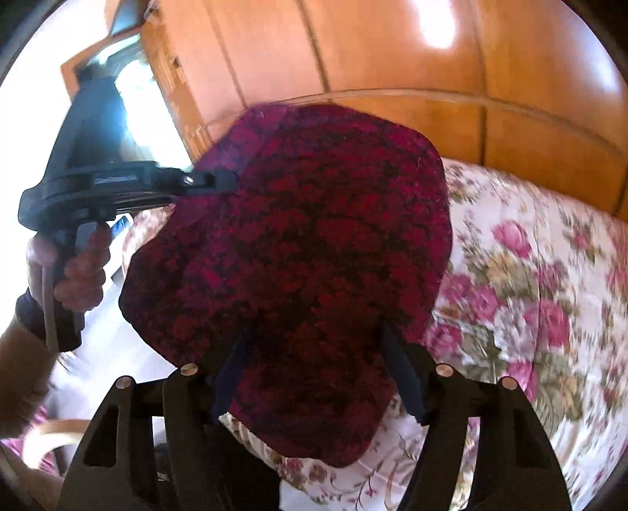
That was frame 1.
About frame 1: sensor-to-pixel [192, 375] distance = 7 centimeters
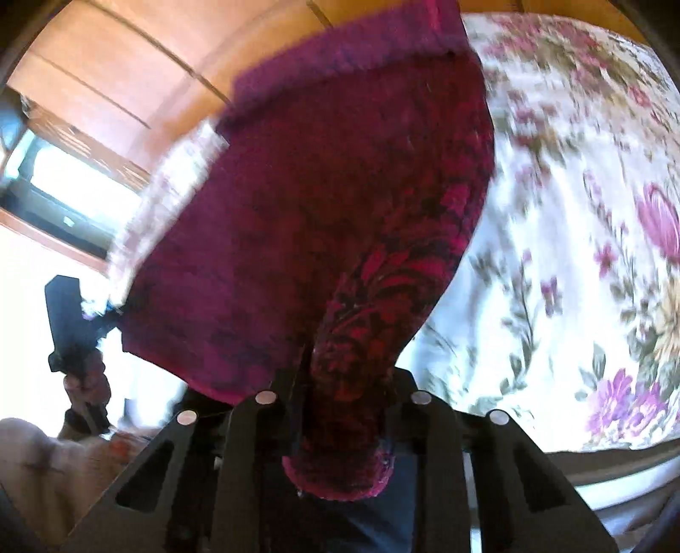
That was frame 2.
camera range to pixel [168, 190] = 46 centimeters
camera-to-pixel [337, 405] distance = 9 centimeters
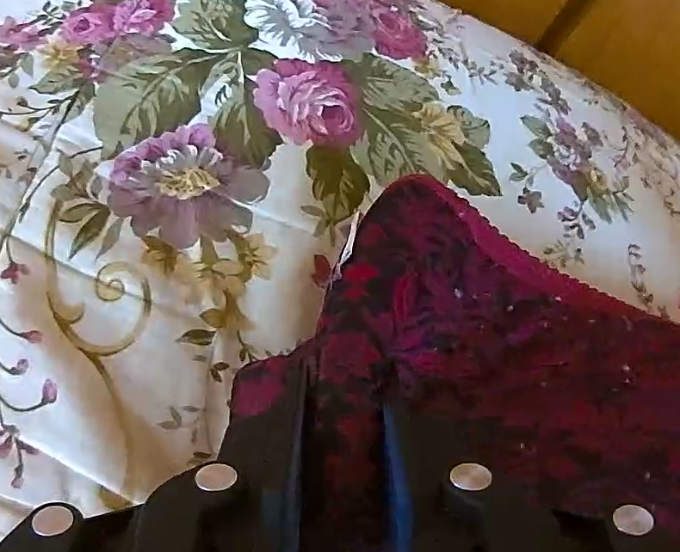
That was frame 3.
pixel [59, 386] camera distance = 14 centimeters
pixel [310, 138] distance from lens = 22 centimeters
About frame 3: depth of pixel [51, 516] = 7 centimeters
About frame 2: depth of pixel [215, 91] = 52 centimeters
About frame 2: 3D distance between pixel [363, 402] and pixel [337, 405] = 1 centimeter
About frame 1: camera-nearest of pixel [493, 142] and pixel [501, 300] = pixel [501, 300]
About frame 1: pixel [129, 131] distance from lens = 211 centimeters
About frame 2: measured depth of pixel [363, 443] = 8 centimeters
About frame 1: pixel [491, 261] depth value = 23 centimeters
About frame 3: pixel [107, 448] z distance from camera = 13 centimeters
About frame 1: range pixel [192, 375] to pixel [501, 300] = 28 centimeters
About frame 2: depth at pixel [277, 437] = 7 centimeters
